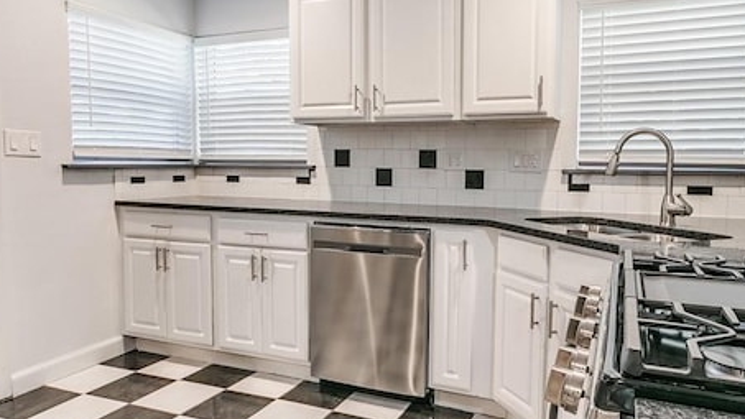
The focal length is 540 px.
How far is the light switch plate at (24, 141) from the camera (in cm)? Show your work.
Edges: (3, 143), (41, 143)
True size ≈ 18.5 cm
Apparent size = 41 - 3 = 38 px
Depth = focal length · true size / apparent size = 540 · 18.5 / 38 = 262.9 cm
